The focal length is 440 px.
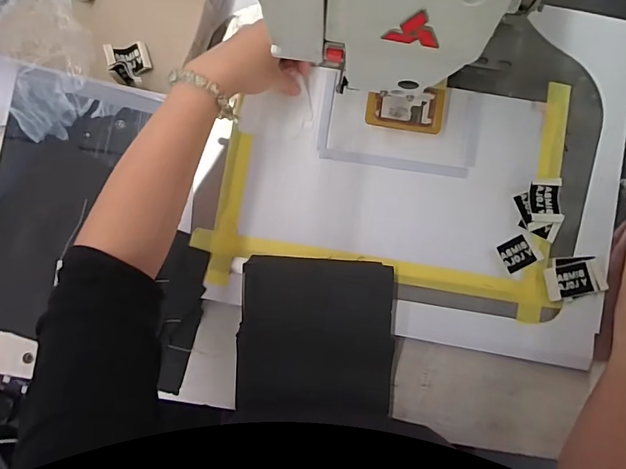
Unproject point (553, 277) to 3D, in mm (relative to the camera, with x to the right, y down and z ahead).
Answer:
(258, 47, 474)

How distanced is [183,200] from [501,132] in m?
0.349

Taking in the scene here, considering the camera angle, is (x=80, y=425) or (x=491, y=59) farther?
(x=491, y=59)

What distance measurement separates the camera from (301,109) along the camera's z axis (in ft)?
1.599

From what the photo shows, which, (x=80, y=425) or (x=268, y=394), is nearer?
(x=80, y=425)

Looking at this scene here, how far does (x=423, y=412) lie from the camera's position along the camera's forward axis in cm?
48.4

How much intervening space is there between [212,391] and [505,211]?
1.238 feet

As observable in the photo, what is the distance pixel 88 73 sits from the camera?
455 millimetres

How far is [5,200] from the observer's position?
1.571ft

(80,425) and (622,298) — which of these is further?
(622,298)

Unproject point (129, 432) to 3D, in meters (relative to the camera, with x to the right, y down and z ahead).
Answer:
(-0.132, 0.143, 0.321)

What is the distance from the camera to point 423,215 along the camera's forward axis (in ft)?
1.610

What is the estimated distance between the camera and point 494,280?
0.477 meters

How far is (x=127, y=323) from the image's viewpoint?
0.335m

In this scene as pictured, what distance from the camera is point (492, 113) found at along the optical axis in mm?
494

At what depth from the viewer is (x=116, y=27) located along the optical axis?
0.491 meters

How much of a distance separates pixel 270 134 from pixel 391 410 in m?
0.328

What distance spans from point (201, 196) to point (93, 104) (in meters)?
0.195

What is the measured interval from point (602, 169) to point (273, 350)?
41.4 cm

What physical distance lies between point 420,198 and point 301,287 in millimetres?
163

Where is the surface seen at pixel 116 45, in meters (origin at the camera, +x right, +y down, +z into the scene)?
(-0.213, -0.205, 0.483)
